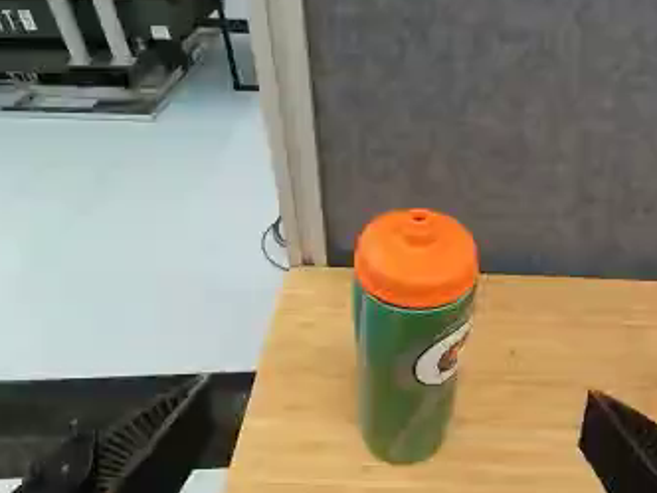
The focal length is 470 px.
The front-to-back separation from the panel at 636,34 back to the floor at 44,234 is 1.54 meters.
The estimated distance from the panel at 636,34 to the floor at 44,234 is 2.02 meters.
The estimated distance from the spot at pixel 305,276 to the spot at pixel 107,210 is 1.69 meters.
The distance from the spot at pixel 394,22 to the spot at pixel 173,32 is 2.32 meters.
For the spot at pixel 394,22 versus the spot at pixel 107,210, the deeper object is the spot at pixel 107,210.
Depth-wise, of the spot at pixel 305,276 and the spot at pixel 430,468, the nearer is the spot at pixel 430,468.
